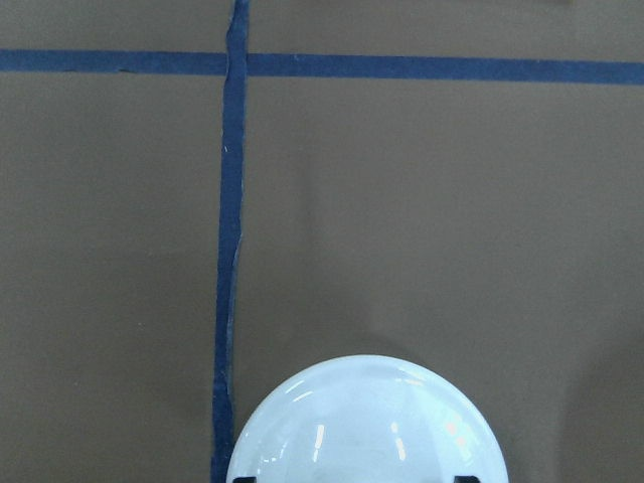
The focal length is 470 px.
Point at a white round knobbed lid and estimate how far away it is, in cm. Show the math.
Location: (356, 418)
Edges: (250, 419), (483, 419)
Size in pixels = 483 - 250 = 233 px
True size: about 9.2 cm
Distance = focal length * true size / size in pixels = 470 * 9.2 / 233 = 18.6 cm
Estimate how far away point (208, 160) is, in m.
0.200
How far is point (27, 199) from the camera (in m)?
0.201
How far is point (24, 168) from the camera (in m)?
0.201
